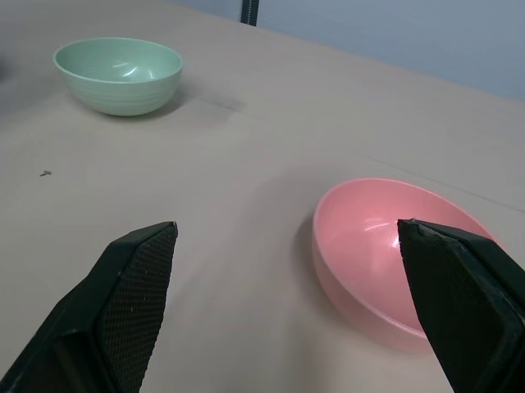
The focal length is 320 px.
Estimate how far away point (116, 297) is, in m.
0.063
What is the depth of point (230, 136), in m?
0.362
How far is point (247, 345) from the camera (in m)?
0.194
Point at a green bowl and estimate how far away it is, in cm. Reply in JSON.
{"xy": [141, 73], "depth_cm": 39.7}
